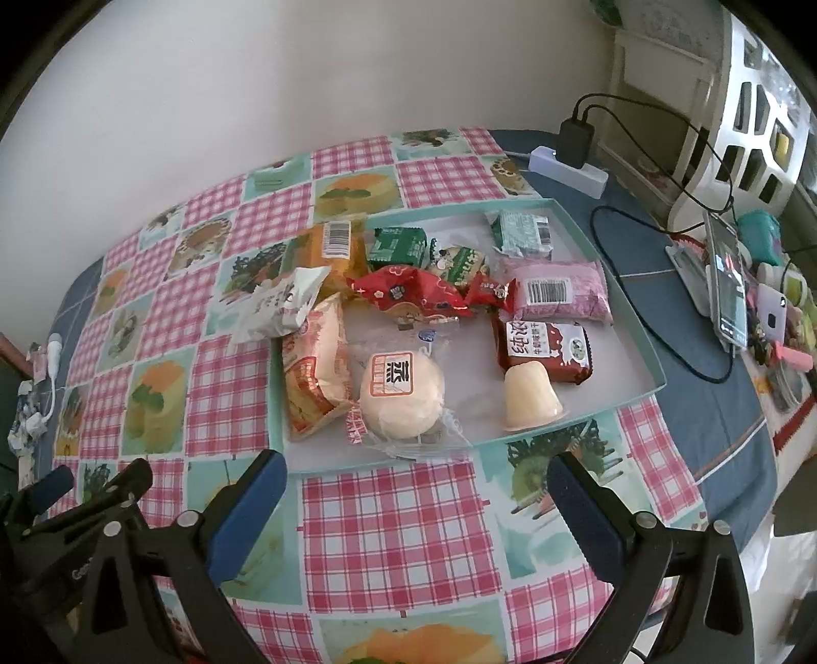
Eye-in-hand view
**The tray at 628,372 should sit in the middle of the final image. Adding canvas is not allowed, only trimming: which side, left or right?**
left

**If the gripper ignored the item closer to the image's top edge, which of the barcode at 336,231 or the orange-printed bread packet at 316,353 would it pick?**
the orange-printed bread packet

